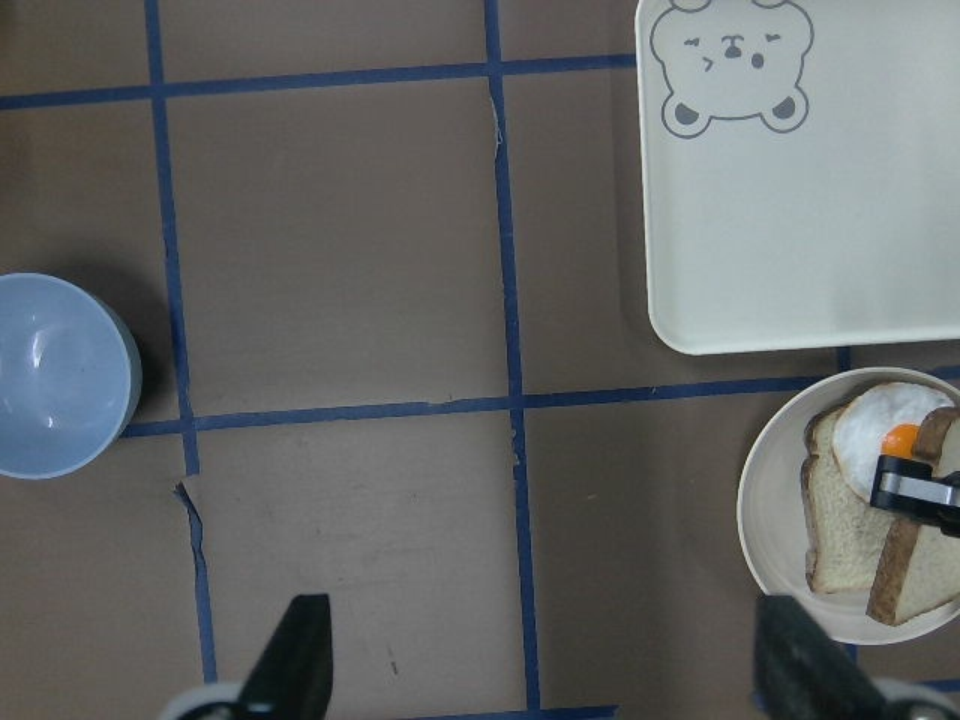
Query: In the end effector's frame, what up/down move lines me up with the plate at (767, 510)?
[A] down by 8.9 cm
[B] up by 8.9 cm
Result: [A] down by 8.9 cm
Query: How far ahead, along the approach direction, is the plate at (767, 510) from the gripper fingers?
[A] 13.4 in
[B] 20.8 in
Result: [A] 13.4 in
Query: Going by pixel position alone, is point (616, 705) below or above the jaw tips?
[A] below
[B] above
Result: [A] below
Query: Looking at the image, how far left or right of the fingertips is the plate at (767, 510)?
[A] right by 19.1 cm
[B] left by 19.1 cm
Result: [A] right by 19.1 cm
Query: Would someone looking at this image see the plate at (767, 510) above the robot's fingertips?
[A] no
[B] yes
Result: [B] yes
